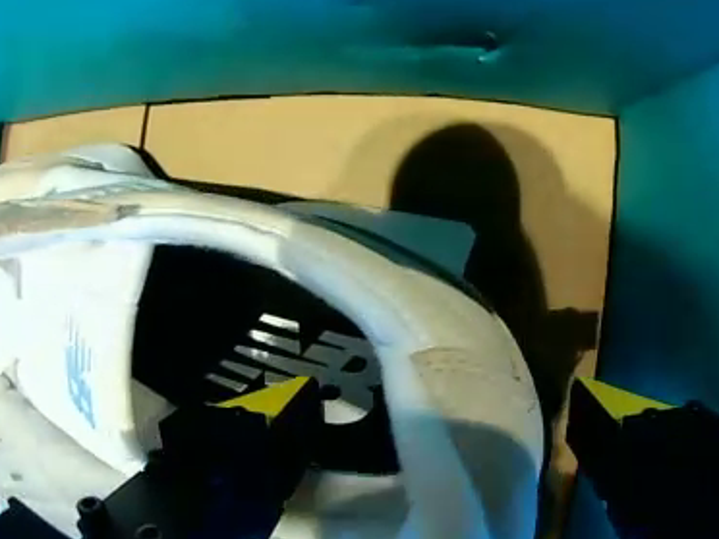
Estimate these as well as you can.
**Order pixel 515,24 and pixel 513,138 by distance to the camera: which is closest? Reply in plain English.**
Pixel 515,24 is in front.

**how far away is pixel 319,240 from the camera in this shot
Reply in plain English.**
Its depth is about 2.8 in.

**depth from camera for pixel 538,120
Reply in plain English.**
Around 5.6 in.

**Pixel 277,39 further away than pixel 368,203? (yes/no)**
No

